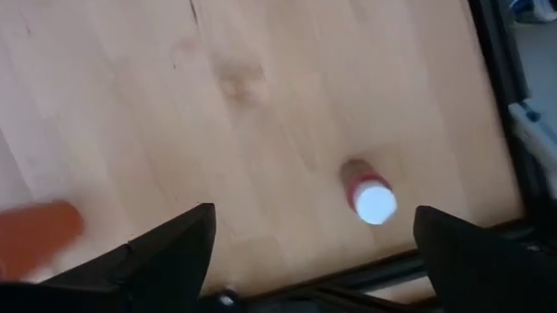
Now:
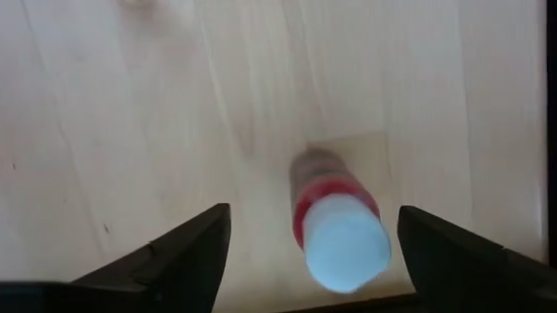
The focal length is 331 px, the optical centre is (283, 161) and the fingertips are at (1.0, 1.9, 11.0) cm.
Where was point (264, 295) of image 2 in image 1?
[335, 258]
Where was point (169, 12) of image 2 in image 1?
[253, 95]
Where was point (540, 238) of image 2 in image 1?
[513, 194]
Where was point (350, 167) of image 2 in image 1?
[376, 167]
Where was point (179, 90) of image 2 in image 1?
[265, 138]
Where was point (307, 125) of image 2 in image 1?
[345, 146]
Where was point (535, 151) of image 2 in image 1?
[495, 139]
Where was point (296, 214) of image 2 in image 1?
[348, 199]
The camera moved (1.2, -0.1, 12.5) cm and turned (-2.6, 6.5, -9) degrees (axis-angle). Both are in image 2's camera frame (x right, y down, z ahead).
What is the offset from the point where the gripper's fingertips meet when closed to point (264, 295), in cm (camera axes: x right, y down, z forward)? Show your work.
Match in image 1: (335, 258)
Lens distortion: small
Without the rotation = (335, 258) rotated by (2.6, -6.5, 9) degrees = (283, 245)
Disparity in y = 245 - 295 = -50 px
Pixels from centre = 245 - 161 = 84 px
Depth = (focal length * move down - pixels from centre * move ahead) / disparity = (331 * (-0.1) - 84 * 12.5) / (-50) = (-33.1 - 1050) / (-50) = -1083.1 / (-50) = 21.7 cm
Right of the camera = (x - centre x) * depth / focal length = (264 - 283) * 21.7 / 331 = -1.2 cm
Down from the camera = (y - centre y) * depth / focal length = (295 - 161) * 21.7 / 331 = 8.8 cm
From the fingertips = (right, down, depth) - fingertips = (-1.2, 8.8, 21.7) - (1.0, 1.9, 11.0) = (-2.2, 6.9, 10.7) cm
Is that point where the fingertips would close? no
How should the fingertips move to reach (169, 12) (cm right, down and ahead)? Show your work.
Match in image 1: (253, 95)
Lens distortion: small
Without the rotation = (253, 95) rotated by (2.6, -6.5, 9) degrees = (226, 71)
Disparity in y = 71 - 12 = 59 px
Pixels from centre = 71 - 161 = -90 px
Depth = (focal length * move down - pixels from centre * move ahead) / disparity = (331 * (-0.1) - (-90) * 12.5) / 59 = (-33.1 - (-1125)) / 59 = 1091.9 / 59 = 18.5 cm
Right of the camera = (x - centre x) * depth / focal length = (169 - 283) * 18.5 / 331 = -6.4 cm
Down from the camera = (y - centre y) * depth / focal length = (12 - 161) * 18.5 / 331 = -8.3 cm
From the fingertips = (right, down, depth) - fingertips = (-6.4, -8.3, 18.5) - (1.0, 1.9, 11.0) = (-7.4, -10.2, 7.5) cm
Is that point where the fingertips would close? no
